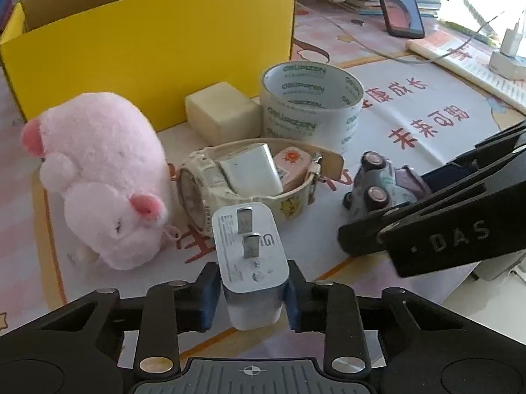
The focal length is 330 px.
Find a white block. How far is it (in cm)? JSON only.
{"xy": [219, 112], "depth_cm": 23.6}
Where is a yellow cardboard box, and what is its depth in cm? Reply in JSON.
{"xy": [151, 34], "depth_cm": 20.5}
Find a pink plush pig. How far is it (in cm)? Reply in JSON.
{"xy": [99, 147], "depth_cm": 15.5}
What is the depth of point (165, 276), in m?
0.178
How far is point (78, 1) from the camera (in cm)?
30.8
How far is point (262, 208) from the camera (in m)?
0.138
